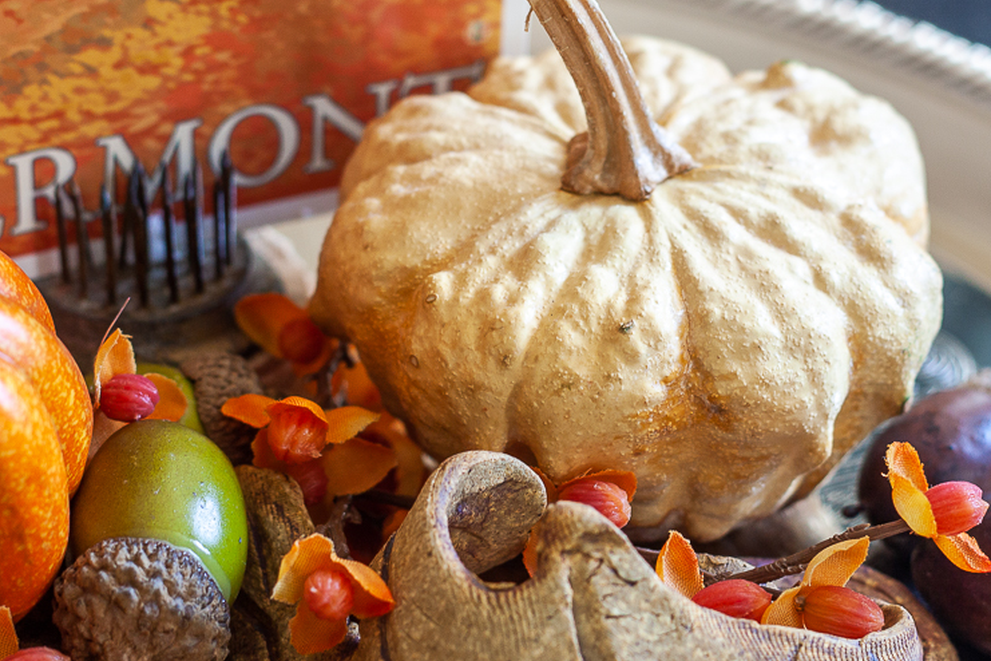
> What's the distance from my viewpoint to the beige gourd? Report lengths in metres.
0.252 m
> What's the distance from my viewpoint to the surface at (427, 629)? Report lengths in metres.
0.221 m
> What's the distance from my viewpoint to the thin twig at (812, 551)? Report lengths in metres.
0.241 m
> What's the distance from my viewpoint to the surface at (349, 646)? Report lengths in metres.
0.236 m
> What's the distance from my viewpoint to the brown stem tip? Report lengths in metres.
0.256 m
